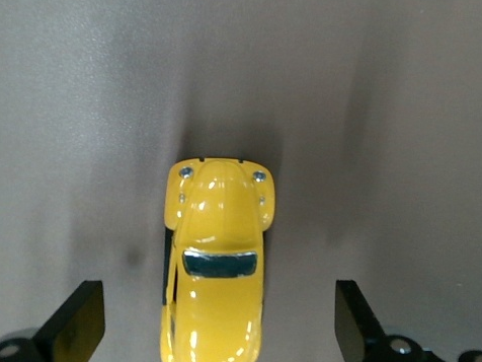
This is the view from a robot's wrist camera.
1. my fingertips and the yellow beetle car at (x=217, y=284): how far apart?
10 millimeters
